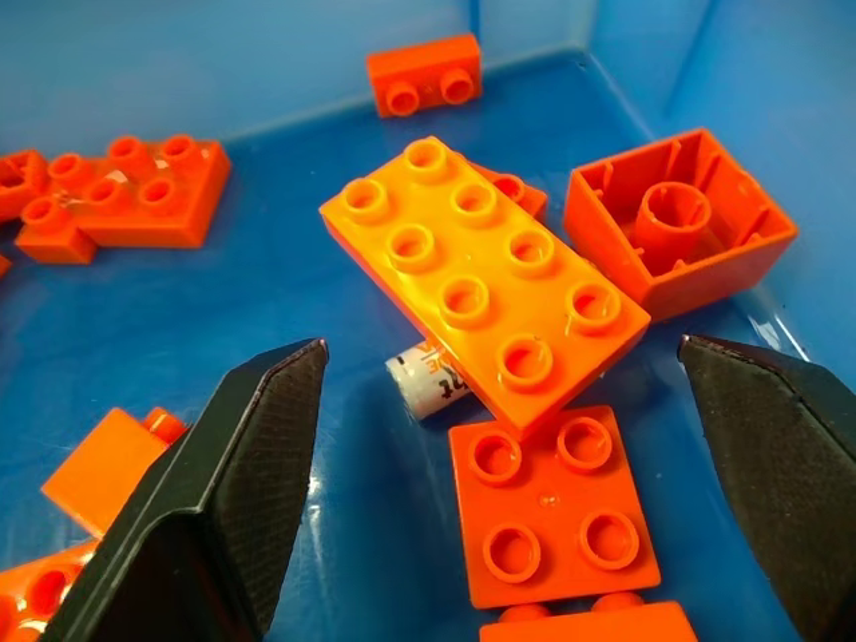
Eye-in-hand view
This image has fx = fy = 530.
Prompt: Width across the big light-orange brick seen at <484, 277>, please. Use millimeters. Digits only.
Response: 33

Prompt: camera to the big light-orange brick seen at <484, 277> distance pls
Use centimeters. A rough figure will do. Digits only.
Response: 10

